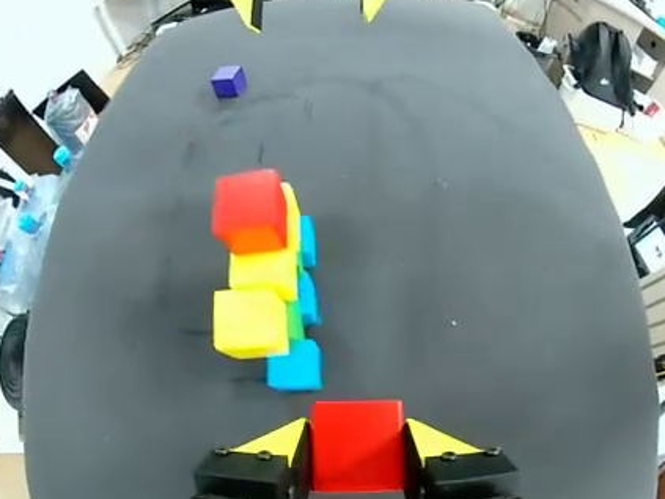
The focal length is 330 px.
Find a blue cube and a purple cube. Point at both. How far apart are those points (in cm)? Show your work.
Blue cube: pixel (294, 370), depth ≈ 20.5 cm
Purple cube: pixel (227, 82), depth ≈ 30.7 cm
Gap in the image plane ≈ 31.9 cm
Depth gap = 30.7 - 20.5 = 10.2 cm
Straight-line distance = √(gap in the image plane² + depth gap²) = √(31.9² + 10.2²) = 33.5 cm
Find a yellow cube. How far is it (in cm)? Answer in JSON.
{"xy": [249, 318], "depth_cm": 15.6}
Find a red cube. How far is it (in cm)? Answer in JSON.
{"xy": [249, 205], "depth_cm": 14.0}
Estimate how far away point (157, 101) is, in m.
0.340
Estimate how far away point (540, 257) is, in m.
0.261
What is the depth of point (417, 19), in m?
0.396
